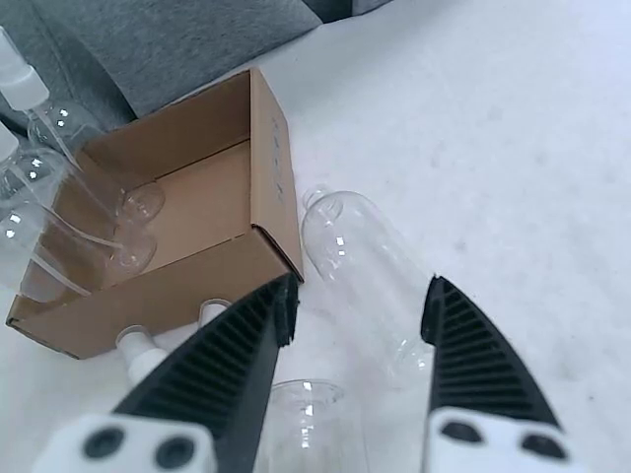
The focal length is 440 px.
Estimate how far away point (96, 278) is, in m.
0.302
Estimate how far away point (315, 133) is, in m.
0.338
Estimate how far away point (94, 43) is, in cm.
36.3
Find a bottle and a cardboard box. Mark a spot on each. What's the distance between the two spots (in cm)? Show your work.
Bottle: at (362, 260), depth ≈ 24.3 cm
Cardboard box: at (215, 148), depth ≈ 35.3 cm
Offset across the image ≈ 13.6 cm
Depth offset = 35.3 − 24.3 = 11.0 cm
Straight-line distance = √(offset across the image² + depth offset²) = √(13.6² + 11.0²) = 17.5 cm
